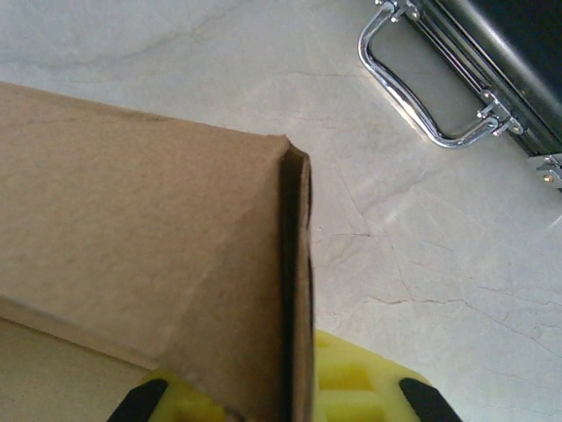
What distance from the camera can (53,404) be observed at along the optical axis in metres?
0.189

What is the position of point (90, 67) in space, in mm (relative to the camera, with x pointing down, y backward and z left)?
(-106, -250, 136)

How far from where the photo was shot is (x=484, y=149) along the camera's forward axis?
0.240m

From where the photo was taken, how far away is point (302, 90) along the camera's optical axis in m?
0.243

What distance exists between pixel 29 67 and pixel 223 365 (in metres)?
0.285

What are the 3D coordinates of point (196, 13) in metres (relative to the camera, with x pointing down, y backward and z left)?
(-0.141, -0.243, 0.057)

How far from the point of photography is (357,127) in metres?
0.243

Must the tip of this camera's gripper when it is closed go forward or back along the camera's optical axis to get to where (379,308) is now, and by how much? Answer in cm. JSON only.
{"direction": "forward", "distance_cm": 15.9}

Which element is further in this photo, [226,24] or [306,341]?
[226,24]

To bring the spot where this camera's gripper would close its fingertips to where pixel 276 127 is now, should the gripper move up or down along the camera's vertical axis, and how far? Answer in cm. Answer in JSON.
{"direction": "up", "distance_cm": 9.5}

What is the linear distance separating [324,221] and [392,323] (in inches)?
3.56

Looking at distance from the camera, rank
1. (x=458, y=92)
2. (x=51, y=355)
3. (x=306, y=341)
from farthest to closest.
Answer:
1. (x=458, y=92)
2. (x=51, y=355)
3. (x=306, y=341)

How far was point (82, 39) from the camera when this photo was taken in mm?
249

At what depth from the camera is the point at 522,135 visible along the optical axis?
8.50 inches

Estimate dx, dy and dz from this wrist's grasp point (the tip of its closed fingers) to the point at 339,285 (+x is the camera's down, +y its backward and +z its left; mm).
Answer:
(18, -159, -44)

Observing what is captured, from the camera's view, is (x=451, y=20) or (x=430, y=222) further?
(x=430, y=222)

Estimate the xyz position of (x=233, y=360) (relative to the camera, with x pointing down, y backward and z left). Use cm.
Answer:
(3.1, -7.2, 0.9)

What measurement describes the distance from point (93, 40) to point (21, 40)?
0.054 meters

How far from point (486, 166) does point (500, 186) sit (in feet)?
0.059

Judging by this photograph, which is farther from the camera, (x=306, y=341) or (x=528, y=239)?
(x=528, y=239)

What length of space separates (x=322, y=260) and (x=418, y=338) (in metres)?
0.091

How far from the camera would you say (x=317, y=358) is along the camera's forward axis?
0.072 metres

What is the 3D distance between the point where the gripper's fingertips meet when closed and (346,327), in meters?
0.176

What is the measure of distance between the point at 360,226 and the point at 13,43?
286mm

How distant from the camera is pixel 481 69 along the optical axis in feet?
0.661

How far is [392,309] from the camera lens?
9.88 inches

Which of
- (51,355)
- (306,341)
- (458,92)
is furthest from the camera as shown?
(458,92)
